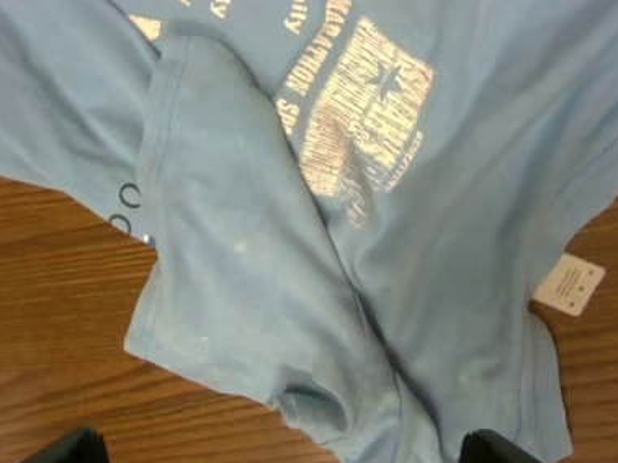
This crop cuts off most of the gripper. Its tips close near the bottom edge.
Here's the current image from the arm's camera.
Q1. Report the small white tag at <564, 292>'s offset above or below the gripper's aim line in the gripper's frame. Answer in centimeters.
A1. Move the gripper 4.8 centimeters down.

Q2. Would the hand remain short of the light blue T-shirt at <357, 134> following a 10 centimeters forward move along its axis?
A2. Yes.

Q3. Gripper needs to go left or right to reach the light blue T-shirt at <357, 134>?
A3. The light blue T-shirt at <357, 134>? right.

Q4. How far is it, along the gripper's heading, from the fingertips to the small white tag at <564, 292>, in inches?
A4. Approximately 6.1 inches.

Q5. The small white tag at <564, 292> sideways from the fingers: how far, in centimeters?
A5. It's 13.6 centimeters to the right.

